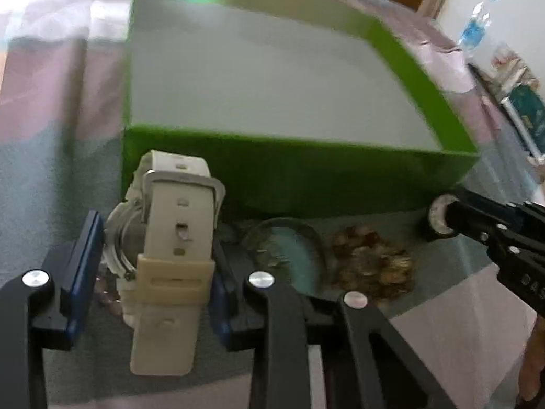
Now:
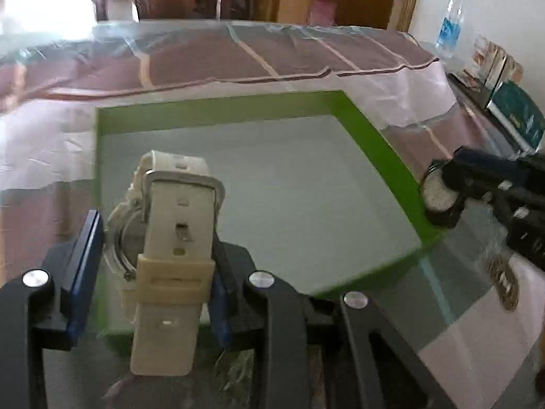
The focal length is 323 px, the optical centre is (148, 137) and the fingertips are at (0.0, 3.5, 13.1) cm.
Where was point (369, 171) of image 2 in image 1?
[399, 91]
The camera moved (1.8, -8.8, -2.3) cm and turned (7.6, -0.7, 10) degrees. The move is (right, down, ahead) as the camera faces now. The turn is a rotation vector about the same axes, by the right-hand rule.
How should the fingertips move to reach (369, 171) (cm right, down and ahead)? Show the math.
Match in image 1: (399, 91)
Lens distortion: too large to triangulate
Depth by eye: about 27.4 cm
Right of the camera: about 22.8 cm
Down from the camera: about 3.6 cm
Offset = (right, down, depth) - fingertips = (22.8, 3.6, 27.4) - (0.0, 3.5, 13.1) = (22.8, 0.1, 14.3) cm
Is that point where the fingertips would close? no
